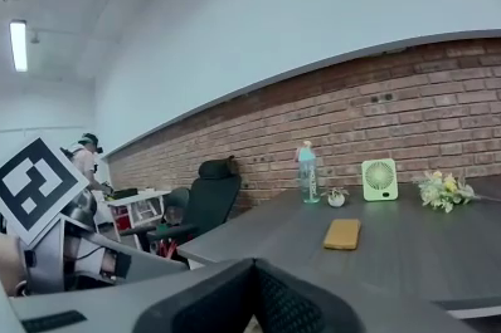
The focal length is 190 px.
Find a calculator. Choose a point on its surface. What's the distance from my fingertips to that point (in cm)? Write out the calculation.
Where the fingertips would meet: pixel (247, 258), depth ≈ 10.7 cm
Calculator: pixel (343, 234), depth ≈ 44.6 cm
Forward = object depth - fingertip depth = 44.6 - 10.7 = 33.9 cm
Right of the fingertips ≈ 22.0 cm
Down from the fingertips ≈ 11.3 cm
Distance = sqrt(forward^2 + right^2 + down^2) = sqrt(33.9^2 + 22.0^2 + 11.3^2) = 42.0 cm
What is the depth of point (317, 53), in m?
0.85
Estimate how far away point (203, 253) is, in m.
0.49
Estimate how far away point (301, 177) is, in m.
0.83
